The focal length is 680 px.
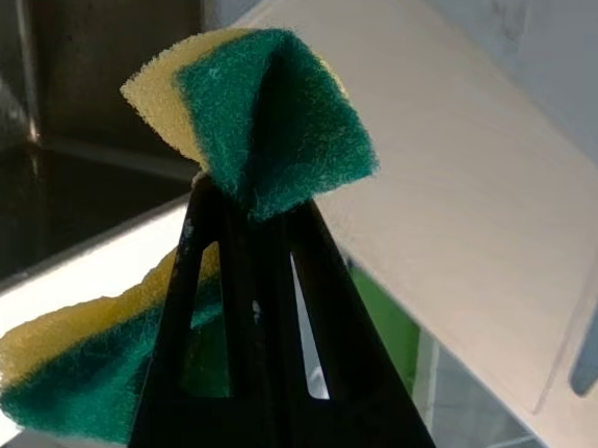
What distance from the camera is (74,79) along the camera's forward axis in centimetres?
61.1

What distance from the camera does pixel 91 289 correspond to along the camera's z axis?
1.474ft

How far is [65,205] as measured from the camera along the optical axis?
51.2 centimetres

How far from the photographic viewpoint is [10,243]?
1.470 feet

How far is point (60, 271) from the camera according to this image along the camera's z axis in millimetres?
423

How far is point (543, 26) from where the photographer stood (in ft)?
2.38

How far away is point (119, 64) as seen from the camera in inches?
23.07

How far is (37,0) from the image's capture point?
60.2cm

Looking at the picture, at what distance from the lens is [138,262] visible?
0.49m
